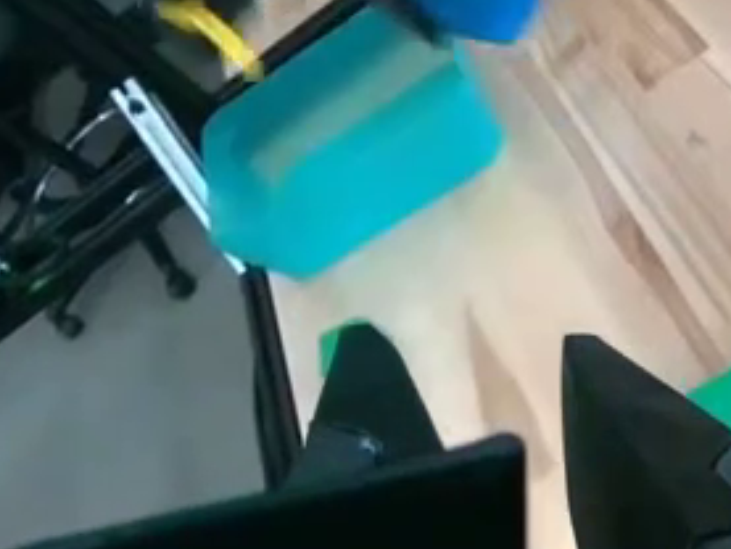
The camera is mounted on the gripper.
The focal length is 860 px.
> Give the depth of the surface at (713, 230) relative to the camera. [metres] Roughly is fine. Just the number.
0.41
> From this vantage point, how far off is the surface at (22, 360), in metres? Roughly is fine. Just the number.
2.38
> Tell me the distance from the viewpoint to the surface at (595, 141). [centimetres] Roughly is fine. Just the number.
48
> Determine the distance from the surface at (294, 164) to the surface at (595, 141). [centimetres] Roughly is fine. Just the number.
23
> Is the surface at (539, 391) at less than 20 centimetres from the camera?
No
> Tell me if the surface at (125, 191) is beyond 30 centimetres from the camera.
Yes
